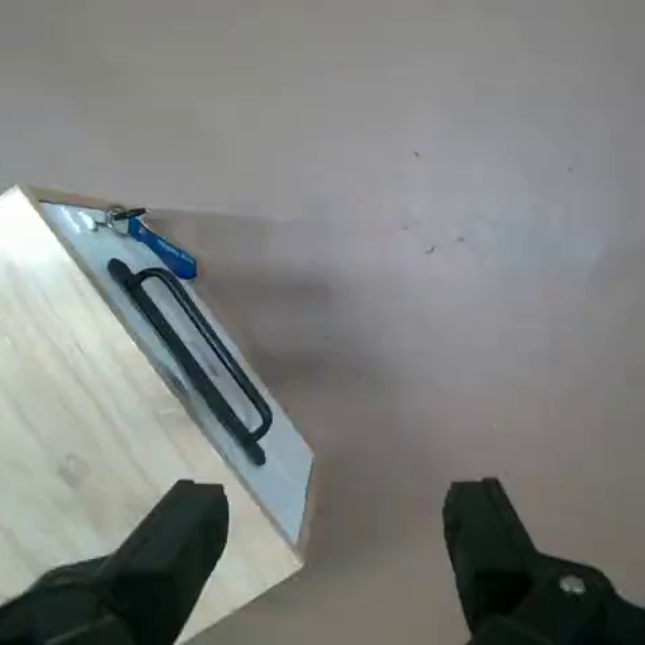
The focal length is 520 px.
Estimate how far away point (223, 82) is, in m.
0.545
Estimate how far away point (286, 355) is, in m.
0.588
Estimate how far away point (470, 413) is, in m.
0.602
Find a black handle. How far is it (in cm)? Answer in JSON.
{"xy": [249, 437], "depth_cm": 43.6}
